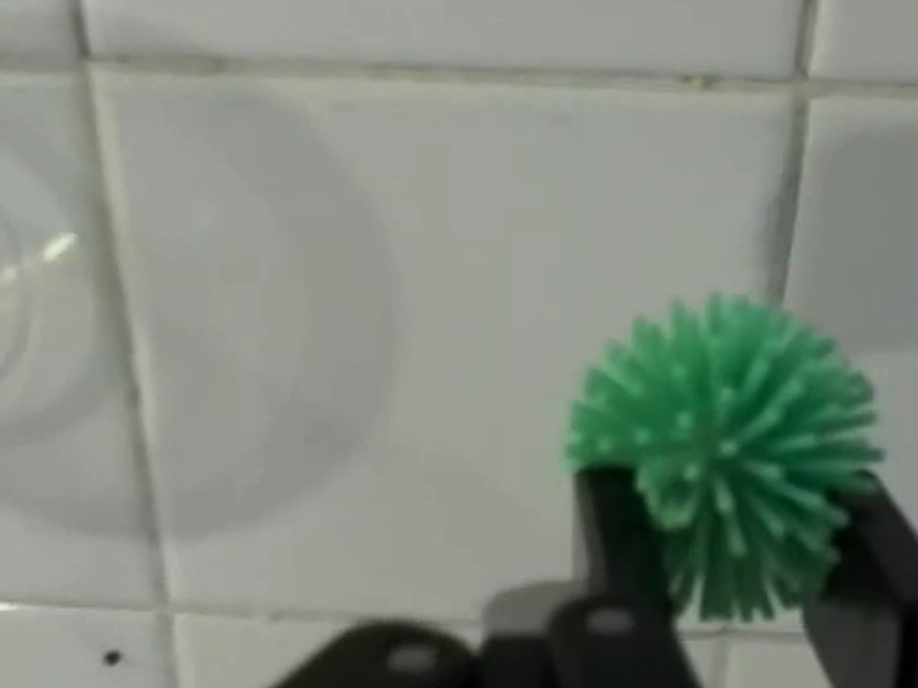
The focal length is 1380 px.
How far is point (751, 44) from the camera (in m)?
0.212
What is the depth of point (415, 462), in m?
0.257
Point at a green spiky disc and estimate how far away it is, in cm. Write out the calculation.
Position in the image: (728, 406)
Edge pixels: (639, 322), (831, 567)
Size in pixels = sqrt((831 - 639)^2 + (567 - 322)^2) = 311 px
Real size ≈ 4.0 cm
Distance from the camera = focal length * real size / size in pixels = 1380 * 4.0 / 311 = 17.7 cm
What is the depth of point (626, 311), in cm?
23.8
